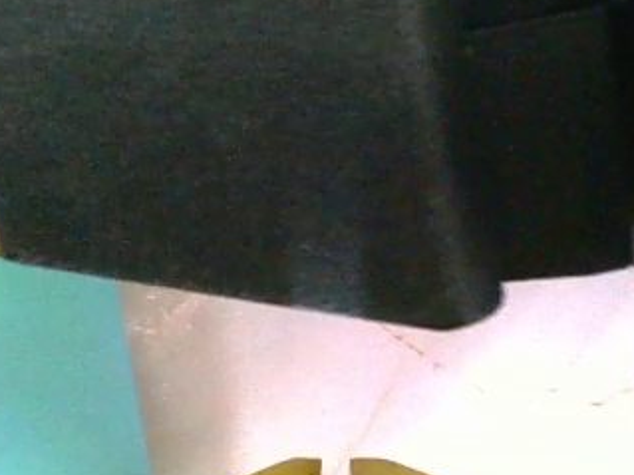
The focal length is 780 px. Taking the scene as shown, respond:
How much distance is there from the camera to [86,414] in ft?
0.335

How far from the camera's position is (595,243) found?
2.30 inches

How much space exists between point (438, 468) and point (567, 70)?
0.353ft

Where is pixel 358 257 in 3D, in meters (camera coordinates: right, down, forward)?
(0.003, 0.001, 0.053)

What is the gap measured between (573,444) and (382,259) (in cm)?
14.0

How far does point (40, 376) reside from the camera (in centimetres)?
9.8

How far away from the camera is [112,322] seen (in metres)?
0.103

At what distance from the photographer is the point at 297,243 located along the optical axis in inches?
2.08

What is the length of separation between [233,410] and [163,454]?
12 mm

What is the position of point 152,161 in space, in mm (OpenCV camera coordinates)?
(-10, -5, 49)

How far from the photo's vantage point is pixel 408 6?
0.047 m

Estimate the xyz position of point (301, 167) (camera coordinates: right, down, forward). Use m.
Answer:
(-0.001, -0.005, 0.051)

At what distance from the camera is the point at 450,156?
5.0 cm

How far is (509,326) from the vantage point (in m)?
0.156

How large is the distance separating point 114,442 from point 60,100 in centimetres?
6.8

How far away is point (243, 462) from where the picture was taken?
0.390 feet

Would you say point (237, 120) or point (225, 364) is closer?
point (237, 120)

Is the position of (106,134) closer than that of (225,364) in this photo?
Yes
